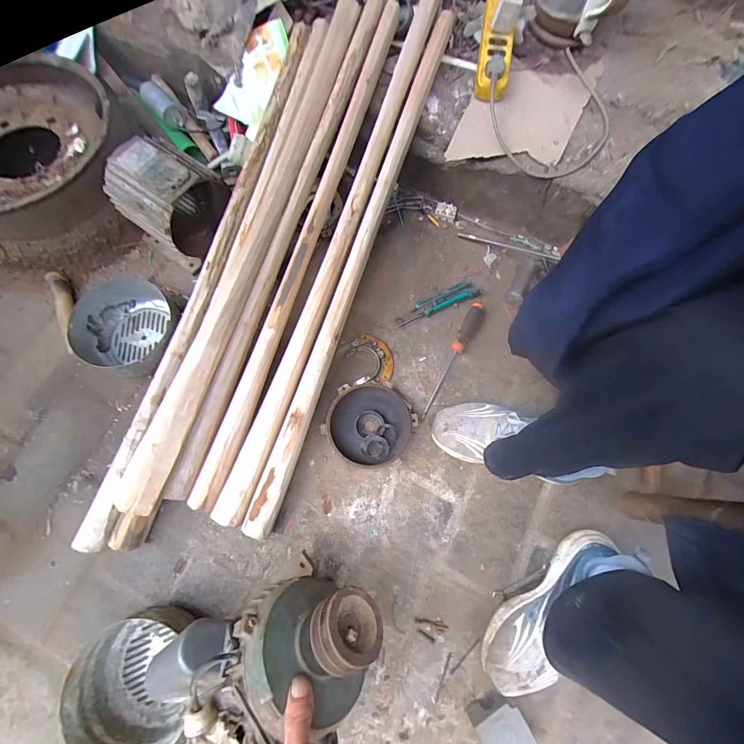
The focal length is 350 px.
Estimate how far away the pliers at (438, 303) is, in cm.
72.3
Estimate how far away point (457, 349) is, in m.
0.662
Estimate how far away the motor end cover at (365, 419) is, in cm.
64.3
